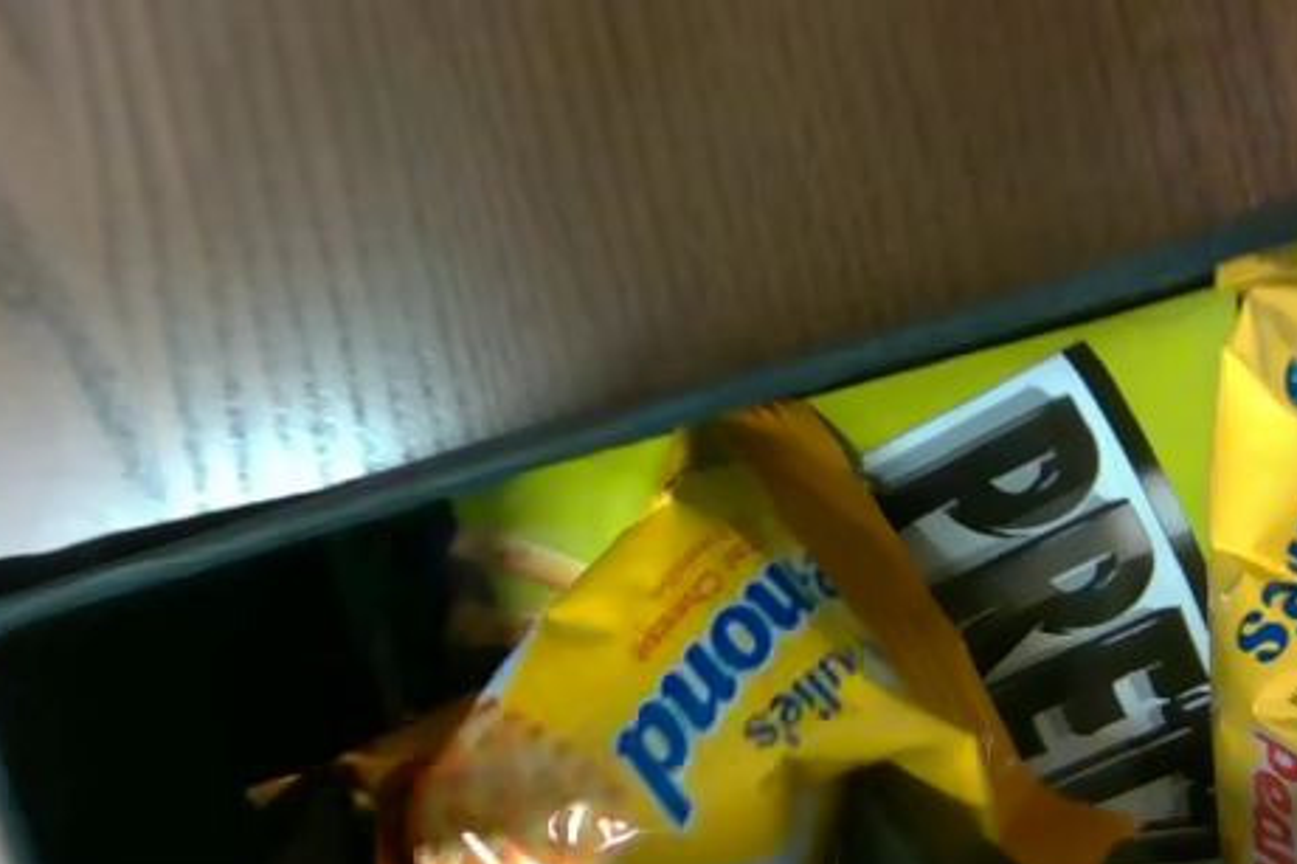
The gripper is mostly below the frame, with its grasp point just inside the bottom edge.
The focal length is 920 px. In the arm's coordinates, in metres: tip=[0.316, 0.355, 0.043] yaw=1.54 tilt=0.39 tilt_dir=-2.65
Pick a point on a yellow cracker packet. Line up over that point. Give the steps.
Yellow cracker packet: at (651, 716)
Spot straight below the gripper: (583, 837)
Error right in the image ≈ 0.009 m
Error up in the image ≈ 0.016 m
Image right, in the arm's axes = (cos(yaw), sin(yaw)) = (cos(1.54), sin(1.54)) = (0.031, 1.000)
Image up, in the arm's axes = (-sin(yaw), cos(yaw)) = (-1.000, 0.031)
Move = error right × image right + error up × image up = 0.009 × (0.031, 1.000) + 0.016 × (-1.000, 0.031) = (-0.016, 0.009) m
Goal = tip + move = (0.316, 0.355) + (-0.016, 0.009) = (0.300, 0.364) m
Length of the move = √((-0.016)² + 0.009²) = 0.018 m
Lined up to begin with (within 0.02 m)? 0.018 < 0.02, so yes
